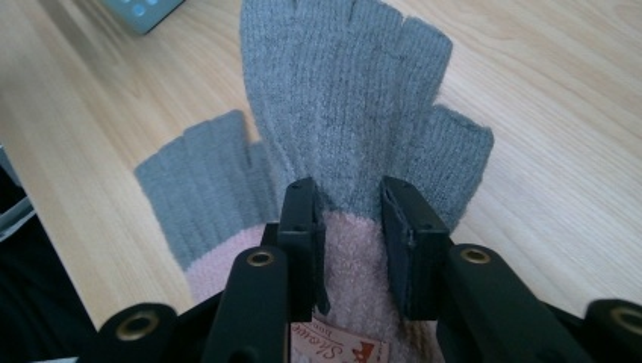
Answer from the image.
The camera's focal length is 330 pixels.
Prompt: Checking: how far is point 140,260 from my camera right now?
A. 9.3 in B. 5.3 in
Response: A

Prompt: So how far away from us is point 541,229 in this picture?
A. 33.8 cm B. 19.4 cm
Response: B

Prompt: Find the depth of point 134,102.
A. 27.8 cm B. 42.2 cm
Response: A

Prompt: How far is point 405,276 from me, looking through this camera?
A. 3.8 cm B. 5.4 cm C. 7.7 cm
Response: C

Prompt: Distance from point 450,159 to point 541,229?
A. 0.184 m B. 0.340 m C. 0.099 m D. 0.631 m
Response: C

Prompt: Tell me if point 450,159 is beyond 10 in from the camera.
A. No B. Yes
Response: A

